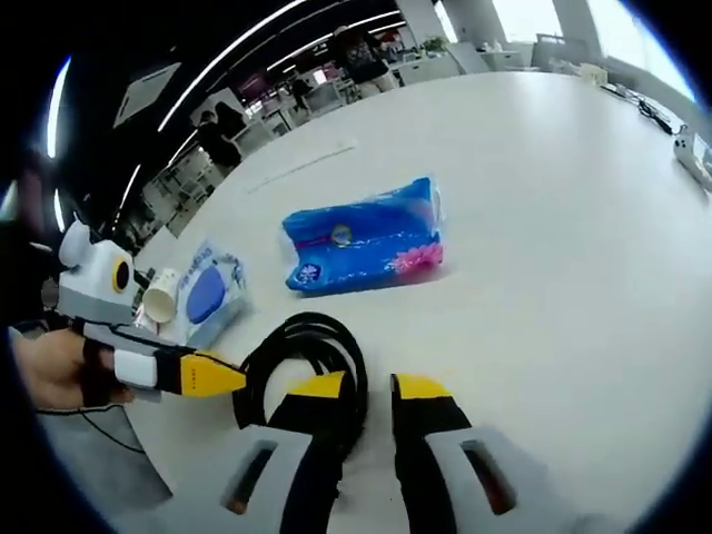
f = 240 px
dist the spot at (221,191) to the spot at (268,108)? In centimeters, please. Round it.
300
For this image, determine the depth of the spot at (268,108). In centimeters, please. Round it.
264
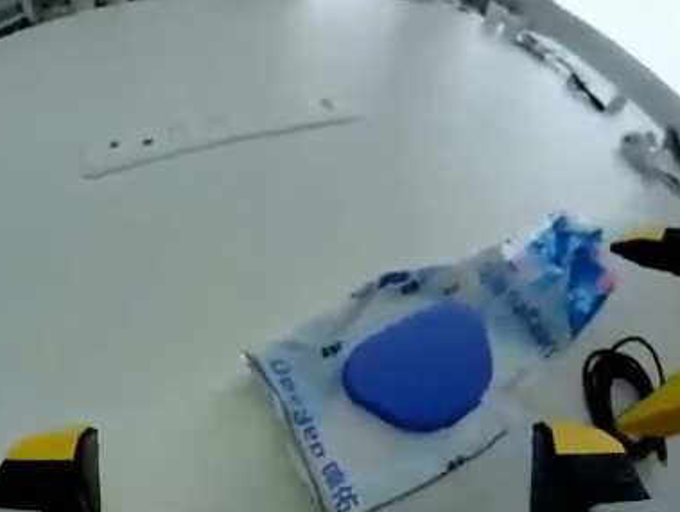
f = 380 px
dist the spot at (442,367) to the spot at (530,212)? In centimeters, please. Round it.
24
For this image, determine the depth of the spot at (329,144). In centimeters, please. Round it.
36
